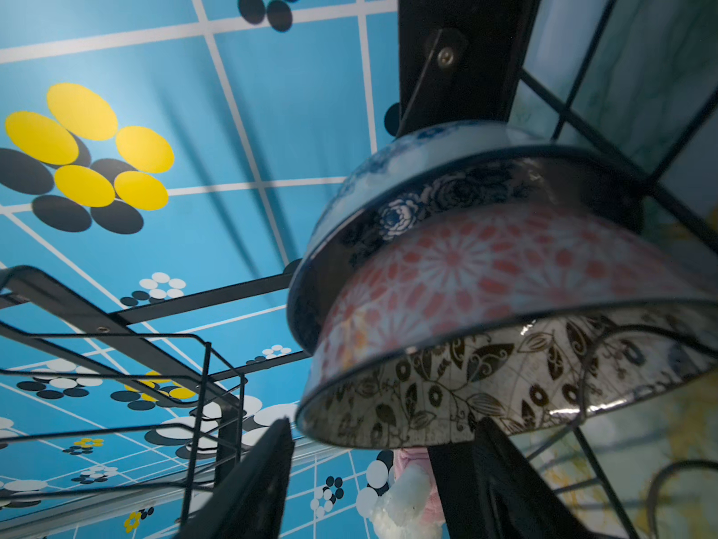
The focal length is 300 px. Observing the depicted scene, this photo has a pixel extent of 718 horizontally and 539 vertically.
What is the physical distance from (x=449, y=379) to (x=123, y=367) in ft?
1.399

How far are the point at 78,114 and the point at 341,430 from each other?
0.780ft

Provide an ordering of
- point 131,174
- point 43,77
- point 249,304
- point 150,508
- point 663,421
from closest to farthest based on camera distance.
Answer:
point 663,421 → point 43,77 → point 131,174 → point 249,304 → point 150,508

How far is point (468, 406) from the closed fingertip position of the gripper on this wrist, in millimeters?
59

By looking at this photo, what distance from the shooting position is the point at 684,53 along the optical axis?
2.75 inches

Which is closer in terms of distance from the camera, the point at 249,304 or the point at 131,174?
the point at 131,174

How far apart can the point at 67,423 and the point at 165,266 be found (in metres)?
0.365

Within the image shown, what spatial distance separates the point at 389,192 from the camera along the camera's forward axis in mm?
66

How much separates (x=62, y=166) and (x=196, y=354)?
9.80 inches

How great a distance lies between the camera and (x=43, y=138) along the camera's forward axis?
0.663 ft

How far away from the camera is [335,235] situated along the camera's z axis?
72 mm

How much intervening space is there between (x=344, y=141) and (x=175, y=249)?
0.179 meters

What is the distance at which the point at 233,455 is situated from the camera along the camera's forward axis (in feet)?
0.274

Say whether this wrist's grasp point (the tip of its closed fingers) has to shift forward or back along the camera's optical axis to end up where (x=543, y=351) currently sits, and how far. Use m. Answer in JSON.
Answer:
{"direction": "forward", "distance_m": 0.029}

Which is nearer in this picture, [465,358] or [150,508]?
[465,358]

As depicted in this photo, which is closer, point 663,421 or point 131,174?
point 663,421

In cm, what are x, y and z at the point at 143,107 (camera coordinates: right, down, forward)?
(-13.7, -9.7, 19.7)

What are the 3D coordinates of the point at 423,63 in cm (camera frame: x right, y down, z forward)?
(2.3, -6.7, 10.2)

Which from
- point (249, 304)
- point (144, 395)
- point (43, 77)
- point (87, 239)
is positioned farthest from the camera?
point (144, 395)

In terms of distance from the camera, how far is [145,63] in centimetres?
18.1

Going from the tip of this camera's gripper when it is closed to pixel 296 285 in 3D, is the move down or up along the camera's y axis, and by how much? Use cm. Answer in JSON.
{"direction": "up", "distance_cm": 4.5}

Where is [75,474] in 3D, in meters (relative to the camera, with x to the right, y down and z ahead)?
(-0.530, 0.358, 0.599)

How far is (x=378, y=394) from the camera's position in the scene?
0.124 metres

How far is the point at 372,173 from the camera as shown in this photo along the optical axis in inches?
3.04

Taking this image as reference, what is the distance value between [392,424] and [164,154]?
226mm

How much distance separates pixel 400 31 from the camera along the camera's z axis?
9.5cm

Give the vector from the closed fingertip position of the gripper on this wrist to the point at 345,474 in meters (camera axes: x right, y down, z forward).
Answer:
(-0.031, 0.366, 0.565)
